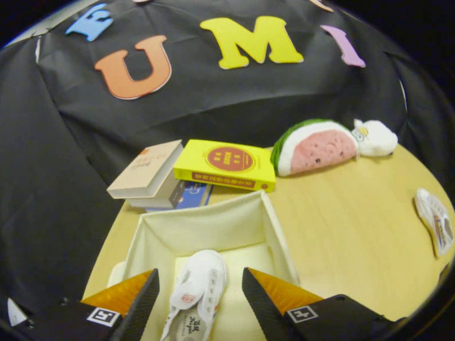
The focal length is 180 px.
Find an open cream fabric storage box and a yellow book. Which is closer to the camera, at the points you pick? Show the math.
Open cream fabric storage box: at (274, 229), depth ≈ 19.6 cm
Yellow book: at (225, 164), depth ≈ 46.7 cm
Depths: 19.6 < 46.7
Answer: open cream fabric storage box
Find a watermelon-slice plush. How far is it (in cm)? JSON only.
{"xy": [313, 146], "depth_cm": 40.5}
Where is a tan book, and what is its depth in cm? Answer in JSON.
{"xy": [145, 167], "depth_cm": 51.0}
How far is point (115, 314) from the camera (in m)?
0.066
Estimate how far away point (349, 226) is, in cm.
28.7
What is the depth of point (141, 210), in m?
0.555
